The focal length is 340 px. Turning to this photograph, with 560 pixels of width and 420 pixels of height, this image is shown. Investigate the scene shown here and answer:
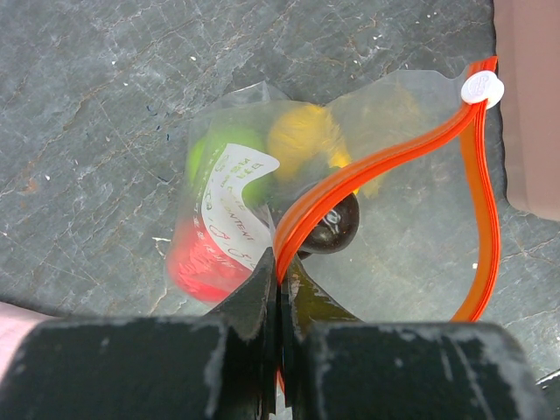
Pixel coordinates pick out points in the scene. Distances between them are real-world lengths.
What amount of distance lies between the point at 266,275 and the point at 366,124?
10.98 inches

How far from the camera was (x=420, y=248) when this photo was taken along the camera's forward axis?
0.361m

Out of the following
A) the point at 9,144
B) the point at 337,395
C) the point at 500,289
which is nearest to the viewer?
the point at 337,395

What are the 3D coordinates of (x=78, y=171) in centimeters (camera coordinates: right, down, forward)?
(-20.9, -3.8, 34.2)

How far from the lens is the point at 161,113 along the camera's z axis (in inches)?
13.49

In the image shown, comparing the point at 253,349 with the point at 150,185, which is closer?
the point at 253,349

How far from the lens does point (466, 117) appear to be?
0.508 feet

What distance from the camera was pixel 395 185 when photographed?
357 millimetres

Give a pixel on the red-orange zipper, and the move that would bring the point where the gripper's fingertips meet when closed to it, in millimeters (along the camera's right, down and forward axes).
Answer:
(386, 157), offset (46, -41, -2)

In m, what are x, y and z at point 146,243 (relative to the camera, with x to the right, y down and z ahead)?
(-0.142, 0.035, 0.349)

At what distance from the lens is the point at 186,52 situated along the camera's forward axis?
34.1 cm

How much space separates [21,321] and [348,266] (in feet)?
1.075

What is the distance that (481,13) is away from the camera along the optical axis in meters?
0.351

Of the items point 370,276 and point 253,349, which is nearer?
point 253,349

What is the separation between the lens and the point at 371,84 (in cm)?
35.0

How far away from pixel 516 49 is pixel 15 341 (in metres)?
0.559

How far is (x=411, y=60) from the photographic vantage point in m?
0.350

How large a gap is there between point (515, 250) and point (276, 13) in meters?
0.355
